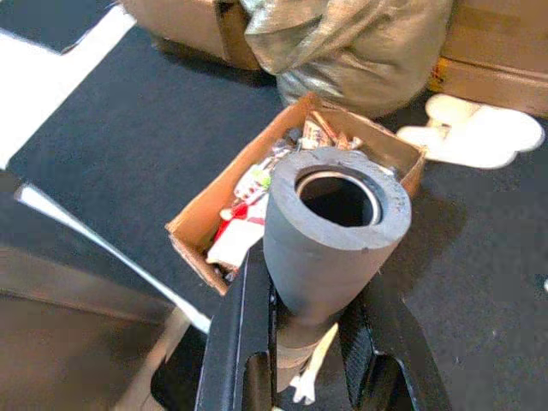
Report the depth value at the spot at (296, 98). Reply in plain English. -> The spot at (296, 98) sits about 94.8 centimetres away.
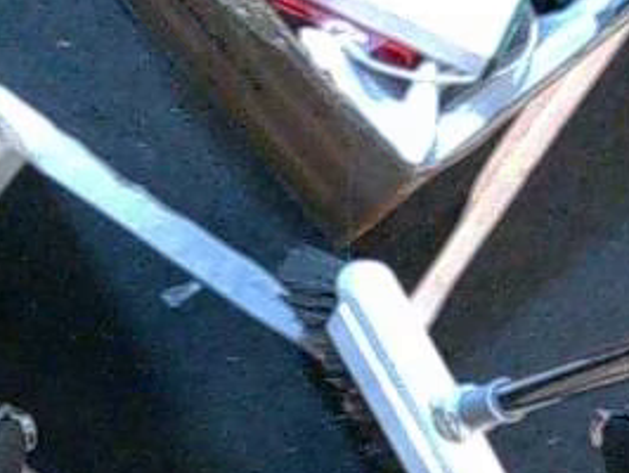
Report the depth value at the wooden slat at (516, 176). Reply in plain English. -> The wooden slat at (516, 176) sits about 78.8 centimetres away.
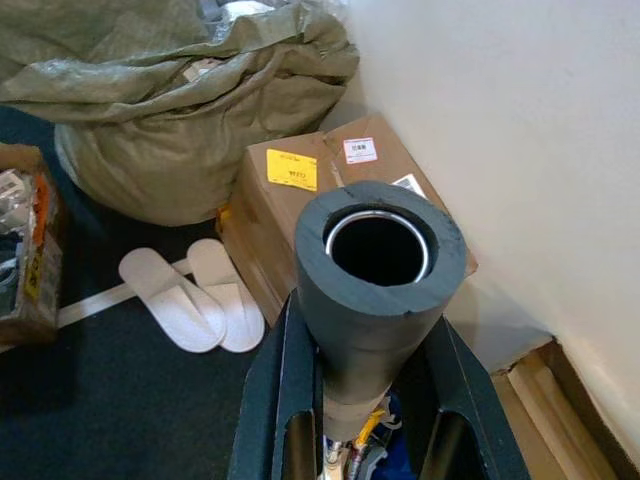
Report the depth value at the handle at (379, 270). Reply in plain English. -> The handle at (379, 270) sits about 7.5 centimetres away.
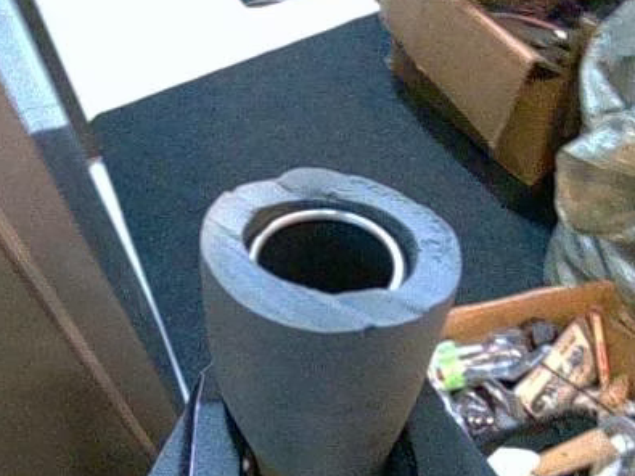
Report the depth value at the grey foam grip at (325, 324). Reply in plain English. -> The grey foam grip at (325, 324) sits about 6.0 centimetres away.
